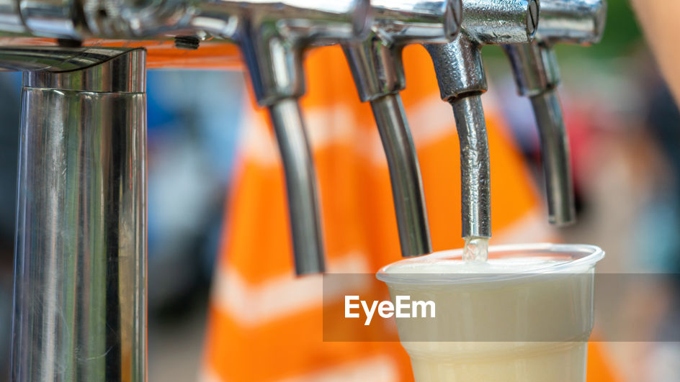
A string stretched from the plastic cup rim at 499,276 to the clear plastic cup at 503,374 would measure 4.7 cm.
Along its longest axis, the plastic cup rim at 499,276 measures 10.0 cm.
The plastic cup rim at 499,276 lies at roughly 59.0 cm from the camera.
